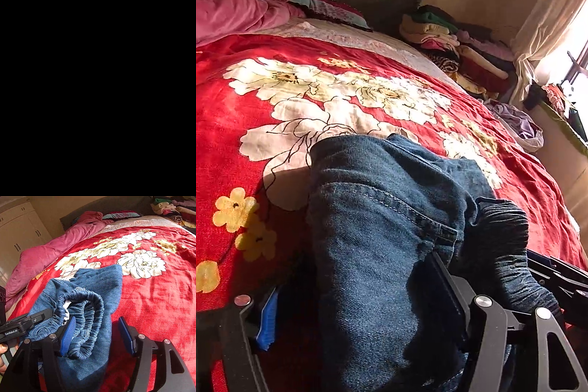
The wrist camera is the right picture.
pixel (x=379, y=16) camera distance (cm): 134.8
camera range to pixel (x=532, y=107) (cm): 150.2
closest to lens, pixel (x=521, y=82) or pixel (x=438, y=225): pixel (x=438, y=225)
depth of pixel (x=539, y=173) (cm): 36.9
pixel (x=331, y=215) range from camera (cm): 9.5
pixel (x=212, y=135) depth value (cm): 11.8
